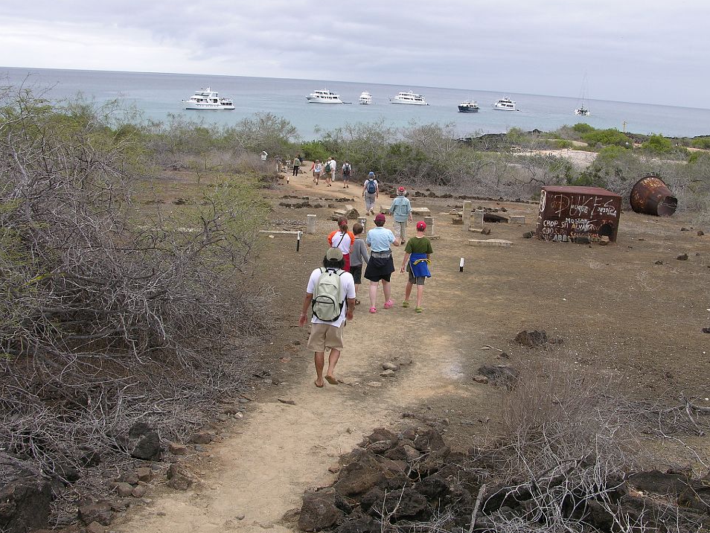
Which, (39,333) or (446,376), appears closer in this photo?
(39,333)

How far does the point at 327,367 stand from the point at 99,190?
339cm

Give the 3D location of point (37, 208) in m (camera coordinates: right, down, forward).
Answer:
(-3.14, -0.57, 6.75)

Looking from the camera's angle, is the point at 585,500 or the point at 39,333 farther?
the point at 39,333

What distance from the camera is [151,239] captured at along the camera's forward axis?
25.8ft

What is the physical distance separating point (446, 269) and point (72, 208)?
29.2 ft

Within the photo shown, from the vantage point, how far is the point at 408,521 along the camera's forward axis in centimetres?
471

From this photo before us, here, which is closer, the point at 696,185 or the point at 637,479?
the point at 637,479

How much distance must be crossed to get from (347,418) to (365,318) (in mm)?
3481

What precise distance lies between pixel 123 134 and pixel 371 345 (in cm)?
1791

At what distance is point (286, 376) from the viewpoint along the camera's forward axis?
7.95m

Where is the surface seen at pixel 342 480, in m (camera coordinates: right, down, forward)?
(-0.10, 1.69, 5.33)

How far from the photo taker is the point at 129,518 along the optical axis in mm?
4920

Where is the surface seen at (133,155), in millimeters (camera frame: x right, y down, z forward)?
(-4182, -2103, 12838)

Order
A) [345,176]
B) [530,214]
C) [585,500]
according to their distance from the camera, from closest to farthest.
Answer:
[585,500], [530,214], [345,176]

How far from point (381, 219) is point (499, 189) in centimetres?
1971

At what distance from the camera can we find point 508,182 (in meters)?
29.6

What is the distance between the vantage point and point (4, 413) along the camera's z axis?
556 centimetres

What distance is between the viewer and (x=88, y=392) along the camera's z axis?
20.0 ft

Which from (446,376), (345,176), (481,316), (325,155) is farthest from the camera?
(325,155)

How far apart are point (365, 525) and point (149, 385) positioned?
307 cm

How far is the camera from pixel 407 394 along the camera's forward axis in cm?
764

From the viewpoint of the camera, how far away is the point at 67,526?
471cm
